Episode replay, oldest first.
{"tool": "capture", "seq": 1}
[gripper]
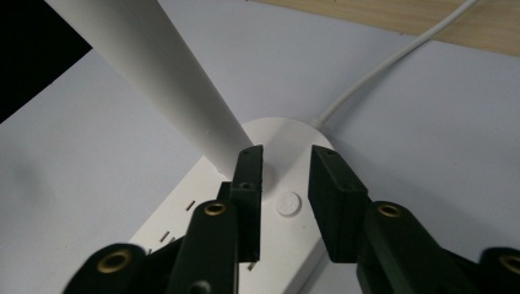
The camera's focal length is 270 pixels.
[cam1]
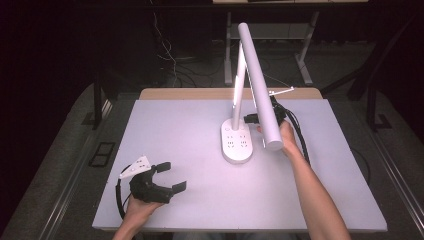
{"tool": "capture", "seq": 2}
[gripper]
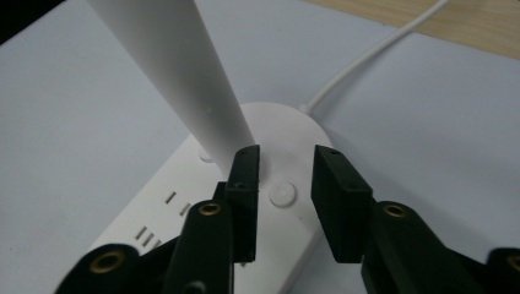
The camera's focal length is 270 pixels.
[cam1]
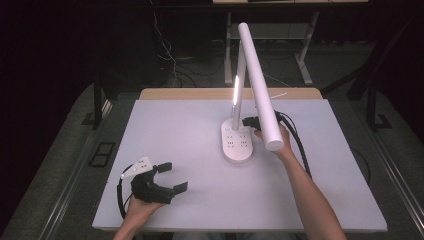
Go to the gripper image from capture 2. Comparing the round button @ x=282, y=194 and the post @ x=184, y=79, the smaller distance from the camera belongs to the post.
